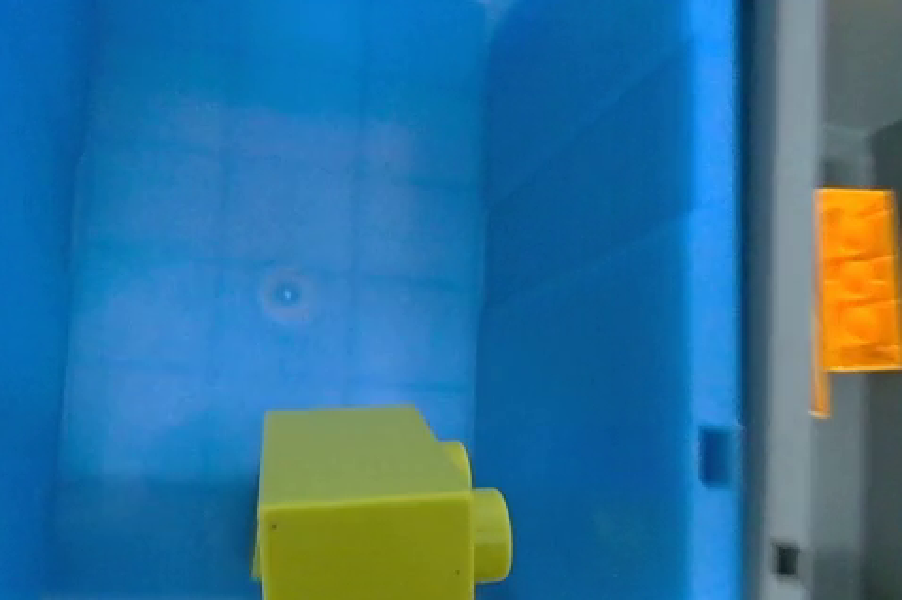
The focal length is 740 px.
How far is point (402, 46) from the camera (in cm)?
24.4
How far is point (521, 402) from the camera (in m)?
0.207
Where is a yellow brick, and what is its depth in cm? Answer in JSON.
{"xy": [857, 283], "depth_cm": 25.8}
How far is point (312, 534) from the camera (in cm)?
6.4
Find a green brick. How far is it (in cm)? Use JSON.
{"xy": [372, 587], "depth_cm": 6.6}
